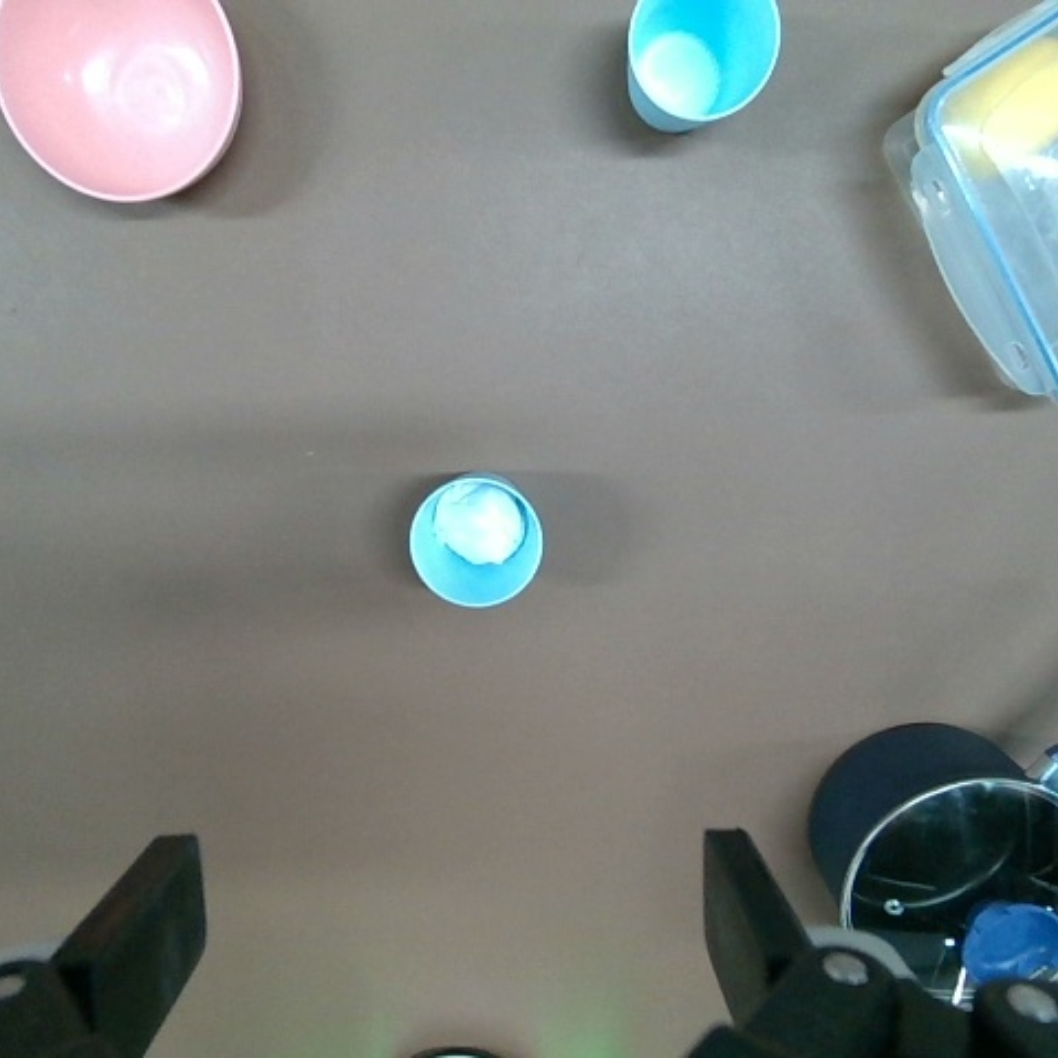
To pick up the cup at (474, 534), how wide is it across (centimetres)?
Approximately 8.3 centimetres.
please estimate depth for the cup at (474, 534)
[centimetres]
I'd say 55.4 centimetres.
